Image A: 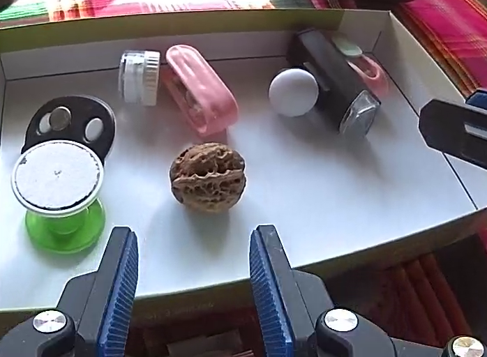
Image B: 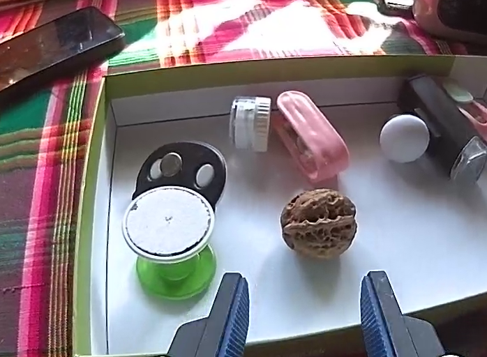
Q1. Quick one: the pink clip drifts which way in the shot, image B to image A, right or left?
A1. left

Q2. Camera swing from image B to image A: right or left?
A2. right

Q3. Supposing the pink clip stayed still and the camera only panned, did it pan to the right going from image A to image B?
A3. no

